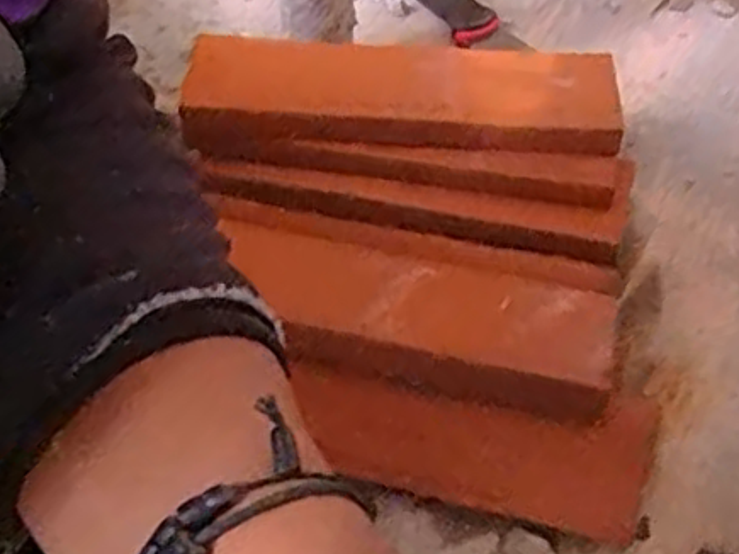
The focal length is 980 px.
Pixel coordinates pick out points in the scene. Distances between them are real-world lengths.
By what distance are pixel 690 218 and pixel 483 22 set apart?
200 millimetres

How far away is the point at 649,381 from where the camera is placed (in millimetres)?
495

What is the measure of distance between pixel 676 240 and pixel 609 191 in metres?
0.080

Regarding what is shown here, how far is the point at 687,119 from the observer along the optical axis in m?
0.615

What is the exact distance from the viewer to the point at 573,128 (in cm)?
51.0

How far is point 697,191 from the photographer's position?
58.5cm

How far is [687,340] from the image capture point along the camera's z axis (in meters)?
0.514

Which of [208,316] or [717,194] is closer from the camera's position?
[208,316]

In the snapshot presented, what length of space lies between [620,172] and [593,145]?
2.5 cm

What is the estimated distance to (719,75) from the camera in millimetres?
640

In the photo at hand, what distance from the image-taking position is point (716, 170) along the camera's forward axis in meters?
0.589

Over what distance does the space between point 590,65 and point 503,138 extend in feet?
0.220

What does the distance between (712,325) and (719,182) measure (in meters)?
0.108

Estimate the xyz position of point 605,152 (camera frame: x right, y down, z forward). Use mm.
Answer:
(123, -65, 504)

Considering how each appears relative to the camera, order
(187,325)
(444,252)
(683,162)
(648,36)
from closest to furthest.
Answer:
(187,325), (444,252), (683,162), (648,36)

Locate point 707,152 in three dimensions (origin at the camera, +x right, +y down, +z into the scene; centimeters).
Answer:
(21.0, -7.7, 59.7)

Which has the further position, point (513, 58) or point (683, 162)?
point (683, 162)

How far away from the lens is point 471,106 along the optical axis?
0.526 metres

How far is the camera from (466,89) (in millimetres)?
529

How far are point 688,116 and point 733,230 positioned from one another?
94 mm

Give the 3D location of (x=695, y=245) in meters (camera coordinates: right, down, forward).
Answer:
(0.188, -0.018, 0.558)

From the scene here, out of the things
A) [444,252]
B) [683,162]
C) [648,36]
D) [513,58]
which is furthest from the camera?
[648,36]

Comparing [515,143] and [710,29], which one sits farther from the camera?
[710,29]
